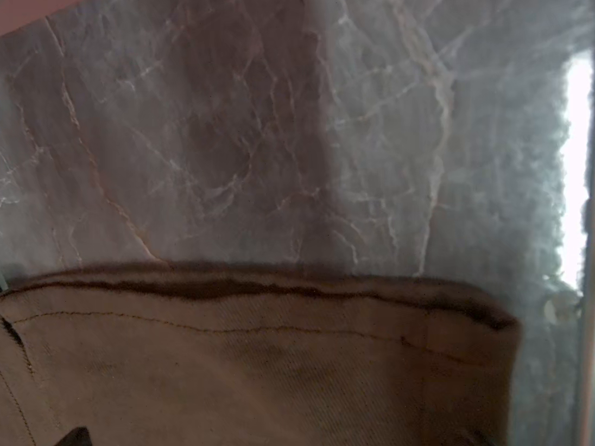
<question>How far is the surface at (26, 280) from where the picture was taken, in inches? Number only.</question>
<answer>6.7</answer>
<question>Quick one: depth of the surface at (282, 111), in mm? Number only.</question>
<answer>112</answer>
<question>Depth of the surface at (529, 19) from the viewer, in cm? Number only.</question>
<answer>9.1</answer>
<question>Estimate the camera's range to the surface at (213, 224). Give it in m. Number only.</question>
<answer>0.130</answer>
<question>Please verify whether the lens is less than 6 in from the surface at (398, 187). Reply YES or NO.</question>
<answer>YES</answer>
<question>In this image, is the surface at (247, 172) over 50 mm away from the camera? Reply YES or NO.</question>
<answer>YES</answer>
